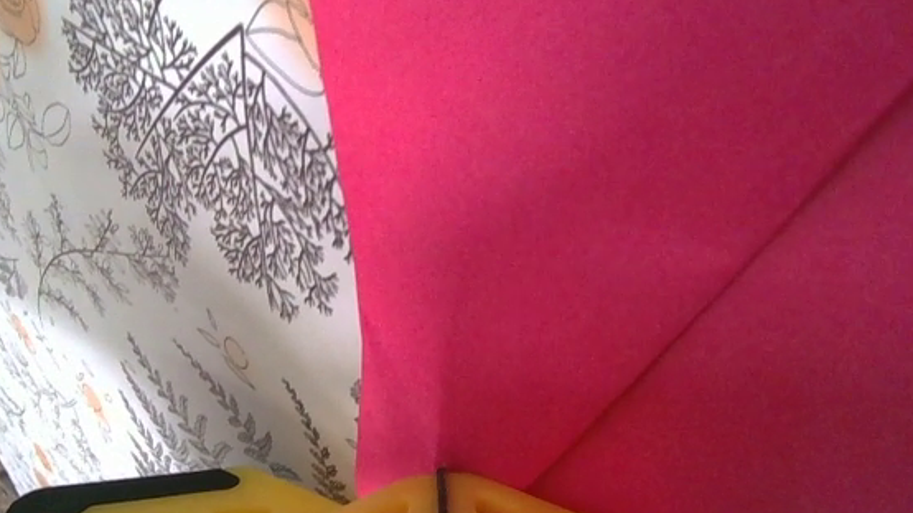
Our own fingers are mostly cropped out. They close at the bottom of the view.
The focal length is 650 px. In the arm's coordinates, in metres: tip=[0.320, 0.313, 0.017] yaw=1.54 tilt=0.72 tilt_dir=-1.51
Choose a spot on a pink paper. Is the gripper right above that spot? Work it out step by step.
Pink paper: pixel (600, 75)
Going straight down, the gripper lands at: (463, 485)
Offset right in the picture: about 0.015 m
Offset up in the picture: about 0.062 m
Picture right, in the arm's axes = (cos(yaw), sin(yaw)) = (cos(1.54), sin(1.54)) = (0.031, 1.000)
Picture up, in the arm's axes = (-sin(yaw), cos(yaw)) = (-1.000, 0.031)
Move = offset right * picture right + offset up * picture up = 0.015 * (0.031, 1.000) + 0.062 * (-1.000, 0.031) = (-0.062, 0.017) m
Goal = tip + move = (0.320, 0.313) + (-0.062, 0.017) = (0.258, 0.330) m
Distance to move = sqrt((-0.062)^2 + 0.017^2) = 0.064 m
Lined up (within 0.02 m)? 0.064 >= 0.02, so no
